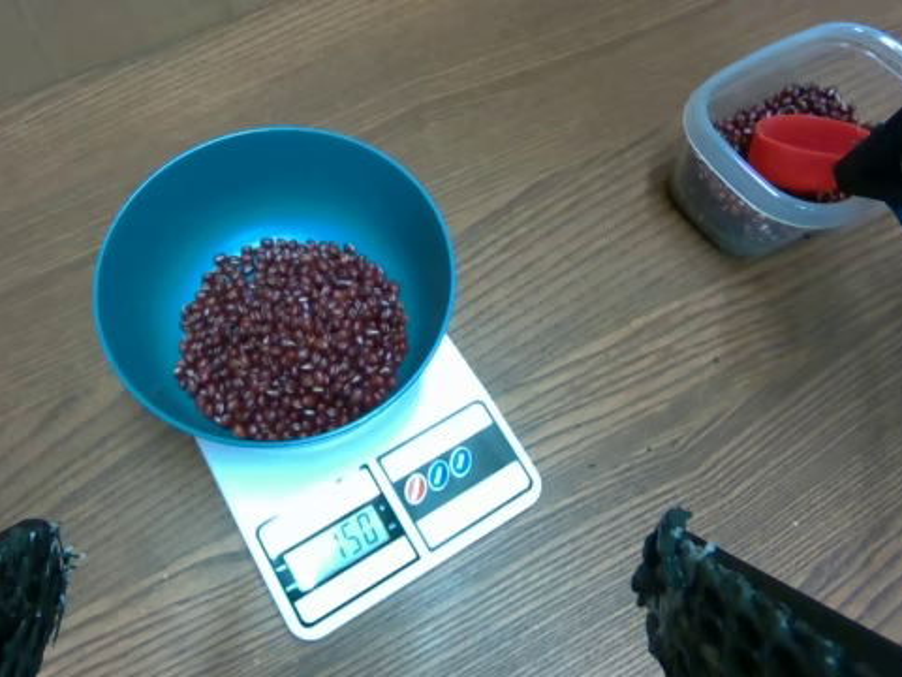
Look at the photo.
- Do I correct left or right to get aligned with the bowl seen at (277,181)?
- left
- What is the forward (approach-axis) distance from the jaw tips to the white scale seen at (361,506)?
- 17.9 cm
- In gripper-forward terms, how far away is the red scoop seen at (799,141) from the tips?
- 34.4 cm
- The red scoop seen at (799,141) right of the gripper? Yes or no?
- yes
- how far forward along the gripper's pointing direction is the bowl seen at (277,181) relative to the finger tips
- 27.3 cm
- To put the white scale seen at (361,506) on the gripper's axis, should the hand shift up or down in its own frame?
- down
